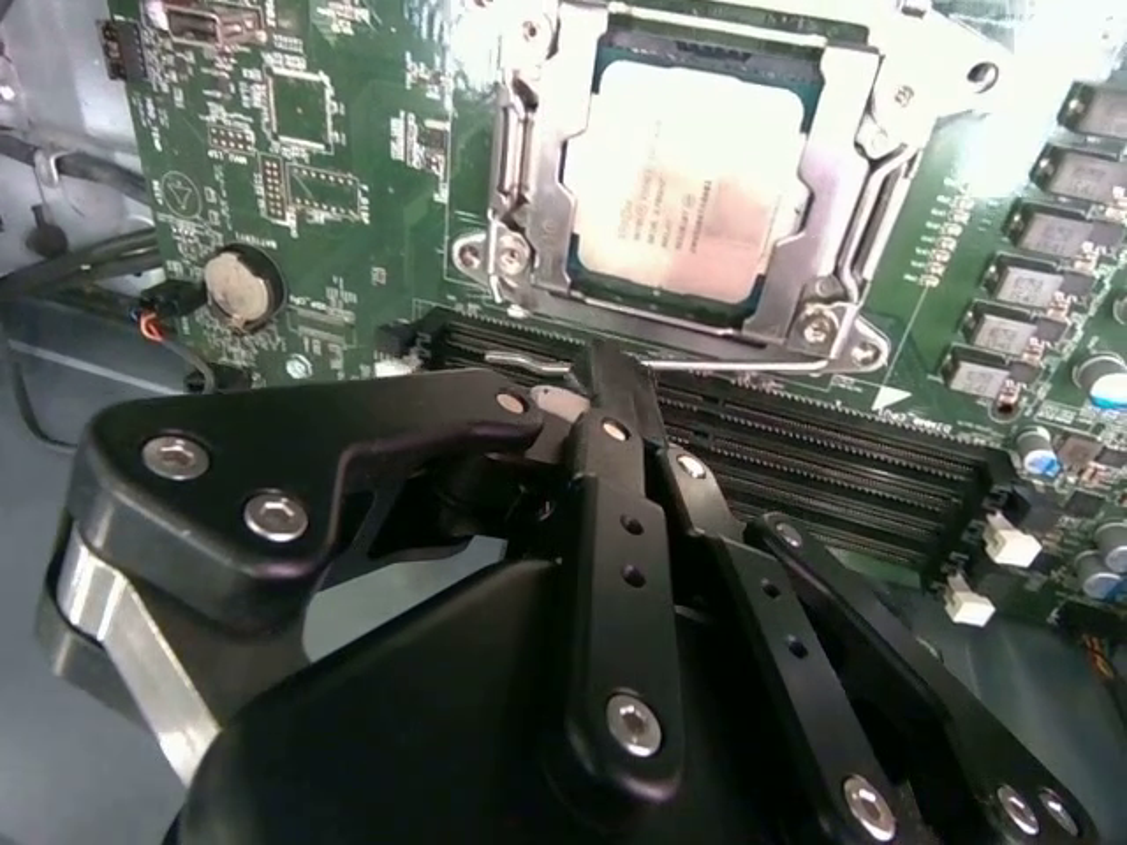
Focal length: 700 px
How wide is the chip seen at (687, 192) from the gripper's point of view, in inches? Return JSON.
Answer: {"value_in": 1.9}
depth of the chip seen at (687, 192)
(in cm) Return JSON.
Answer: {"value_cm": 14.1}
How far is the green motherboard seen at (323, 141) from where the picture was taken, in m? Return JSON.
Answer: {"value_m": 0.168}
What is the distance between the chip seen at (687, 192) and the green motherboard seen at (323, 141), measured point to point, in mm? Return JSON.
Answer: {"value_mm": 90}
